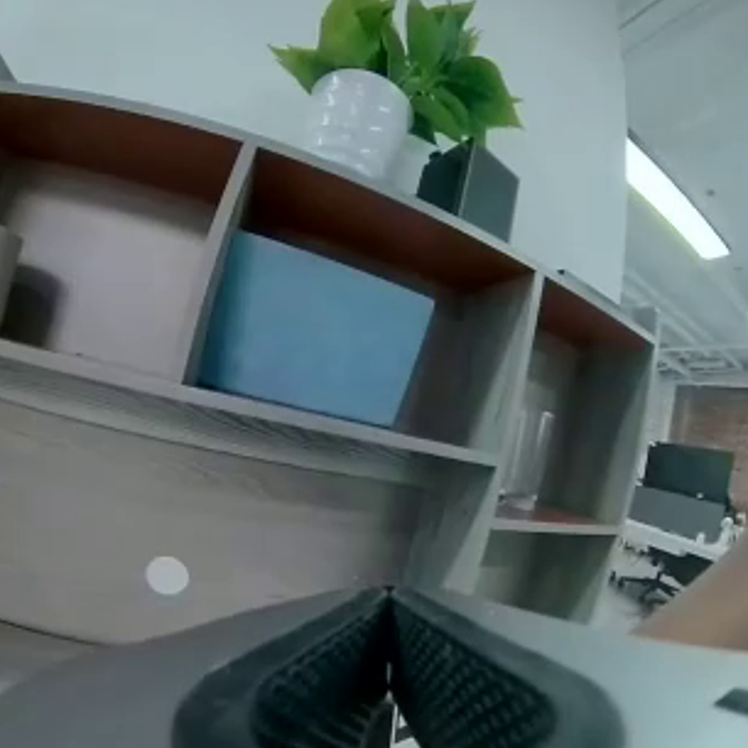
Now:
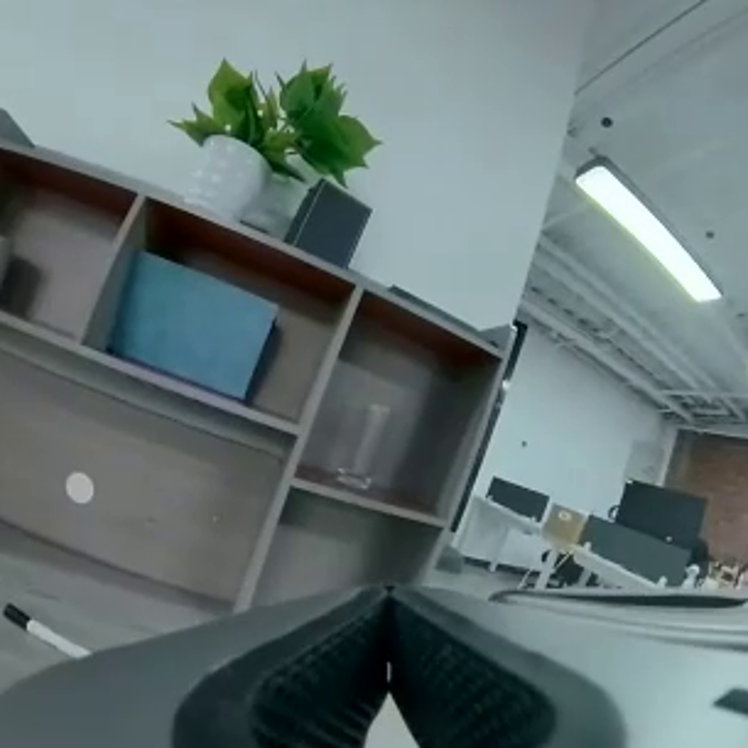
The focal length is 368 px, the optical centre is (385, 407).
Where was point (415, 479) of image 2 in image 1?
[556, 490]
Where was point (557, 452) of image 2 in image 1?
hidden
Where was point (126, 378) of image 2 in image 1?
[222, 419]
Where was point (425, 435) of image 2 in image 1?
[561, 434]
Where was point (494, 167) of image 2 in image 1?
[581, 135]
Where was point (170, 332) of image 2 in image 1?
[291, 346]
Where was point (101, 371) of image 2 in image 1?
[182, 413]
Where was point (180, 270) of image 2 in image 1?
[304, 259]
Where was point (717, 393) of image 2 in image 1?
[714, 346]
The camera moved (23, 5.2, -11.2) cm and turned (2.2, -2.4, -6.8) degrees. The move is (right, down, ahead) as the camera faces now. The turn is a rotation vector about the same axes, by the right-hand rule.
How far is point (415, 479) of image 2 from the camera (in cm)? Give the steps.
Same point in image 1: (556, 490)
Lens distortion: too large to triangulate
Estimated depth ≈ 66.1 cm
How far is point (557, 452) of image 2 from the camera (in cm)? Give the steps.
Same point in image 1: hidden, so can't triangulate
Estimated depth ≈ 392.0 cm
